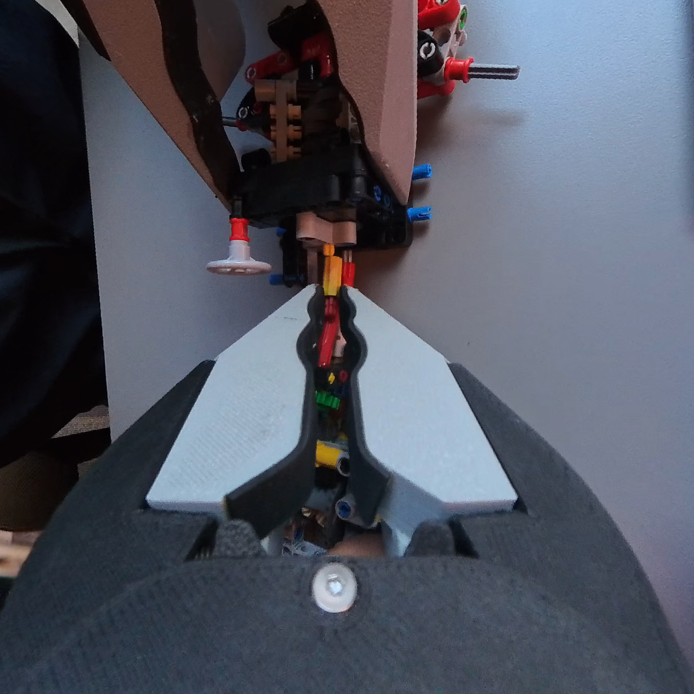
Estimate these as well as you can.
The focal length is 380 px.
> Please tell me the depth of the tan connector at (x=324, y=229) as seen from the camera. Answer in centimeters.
About 13.4 cm.
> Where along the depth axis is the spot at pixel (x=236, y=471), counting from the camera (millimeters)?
The depth is 69 mm.
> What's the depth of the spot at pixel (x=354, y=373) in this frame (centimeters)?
It's about 9.7 cm away.
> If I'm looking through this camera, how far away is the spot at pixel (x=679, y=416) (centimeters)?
It's about 11.9 cm away.
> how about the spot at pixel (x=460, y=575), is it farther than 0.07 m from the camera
no
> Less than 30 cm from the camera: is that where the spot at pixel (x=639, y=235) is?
yes
